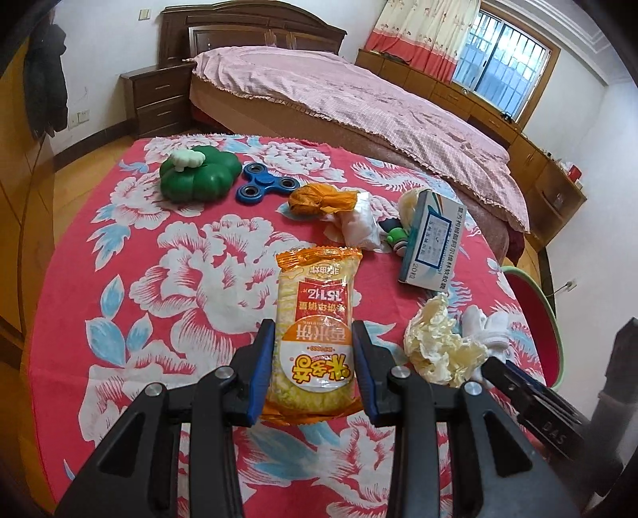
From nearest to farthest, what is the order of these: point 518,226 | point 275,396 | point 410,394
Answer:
1. point 410,394
2. point 275,396
3. point 518,226

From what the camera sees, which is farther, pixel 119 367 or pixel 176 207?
pixel 176 207

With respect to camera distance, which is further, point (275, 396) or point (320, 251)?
point (320, 251)

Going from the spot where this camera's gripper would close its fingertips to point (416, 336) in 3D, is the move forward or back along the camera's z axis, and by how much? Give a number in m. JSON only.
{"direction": "forward", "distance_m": 0.034}

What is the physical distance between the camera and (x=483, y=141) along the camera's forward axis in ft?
4.185

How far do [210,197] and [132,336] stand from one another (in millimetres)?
150

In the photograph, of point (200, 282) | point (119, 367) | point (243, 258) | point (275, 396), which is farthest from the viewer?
point (243, 258)

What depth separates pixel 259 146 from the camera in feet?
1.057

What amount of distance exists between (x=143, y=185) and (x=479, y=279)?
42.6cm

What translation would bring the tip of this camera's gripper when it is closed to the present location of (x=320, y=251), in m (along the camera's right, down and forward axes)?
(0.003, -0.042, 0.006)

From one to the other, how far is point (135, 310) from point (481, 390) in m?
0.211

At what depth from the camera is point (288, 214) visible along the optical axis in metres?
0.244

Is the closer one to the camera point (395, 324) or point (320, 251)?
point (320, 251)

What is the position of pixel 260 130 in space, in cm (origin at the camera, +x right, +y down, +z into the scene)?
(-25.6, -61.8, 100.2)

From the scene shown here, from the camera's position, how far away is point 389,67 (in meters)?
2.291

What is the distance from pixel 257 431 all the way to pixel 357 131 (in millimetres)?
865

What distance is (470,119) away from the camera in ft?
6.799

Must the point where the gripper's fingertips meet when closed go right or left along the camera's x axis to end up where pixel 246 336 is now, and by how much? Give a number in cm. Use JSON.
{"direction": "left", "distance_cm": 4.8}

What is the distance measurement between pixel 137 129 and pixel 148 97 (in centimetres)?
22.4

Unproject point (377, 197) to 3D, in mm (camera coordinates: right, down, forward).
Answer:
(81, -88, 308)

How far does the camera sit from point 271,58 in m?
1.187

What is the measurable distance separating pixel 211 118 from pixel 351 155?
1.250 m

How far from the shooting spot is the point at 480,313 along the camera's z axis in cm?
18.9

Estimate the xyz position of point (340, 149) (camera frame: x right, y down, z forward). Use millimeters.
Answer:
(40, -187, 371)

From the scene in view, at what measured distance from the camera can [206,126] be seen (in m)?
1.257

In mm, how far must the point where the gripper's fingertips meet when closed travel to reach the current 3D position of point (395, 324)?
94

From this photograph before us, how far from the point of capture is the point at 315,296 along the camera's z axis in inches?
4.71
